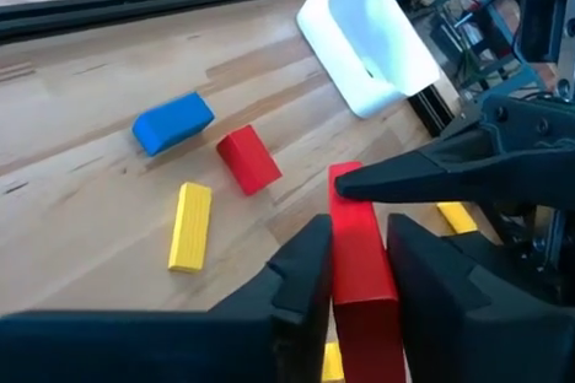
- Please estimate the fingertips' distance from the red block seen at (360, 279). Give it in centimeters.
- 1.6cm
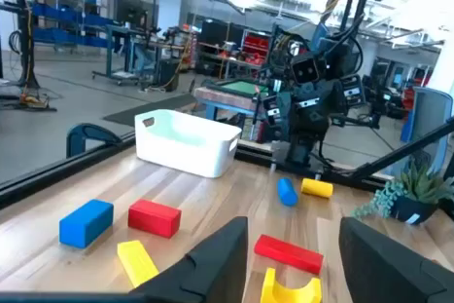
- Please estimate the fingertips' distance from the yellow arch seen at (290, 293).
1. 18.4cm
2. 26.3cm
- 2
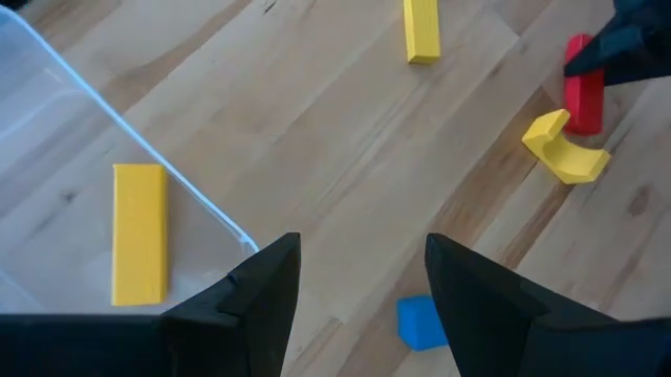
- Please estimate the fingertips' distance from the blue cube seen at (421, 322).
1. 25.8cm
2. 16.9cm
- 2
